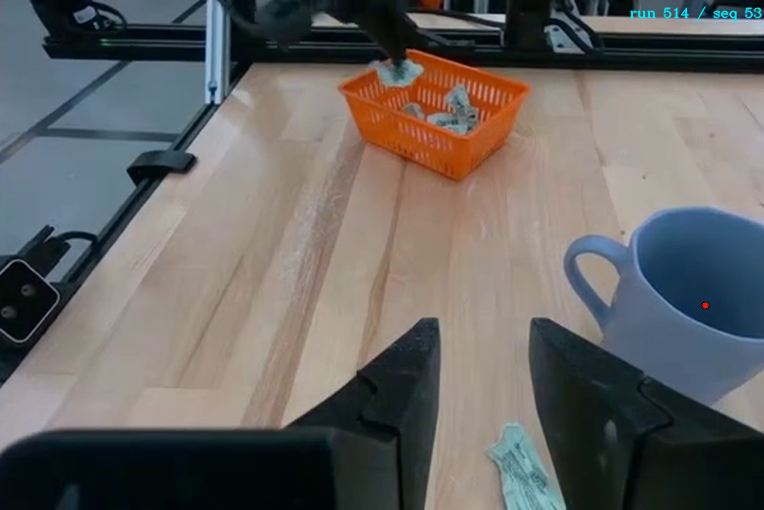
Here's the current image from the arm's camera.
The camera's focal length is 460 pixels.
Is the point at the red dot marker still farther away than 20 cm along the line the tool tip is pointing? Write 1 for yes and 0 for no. 0
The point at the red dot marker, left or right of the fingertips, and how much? 14.6 cm to the right
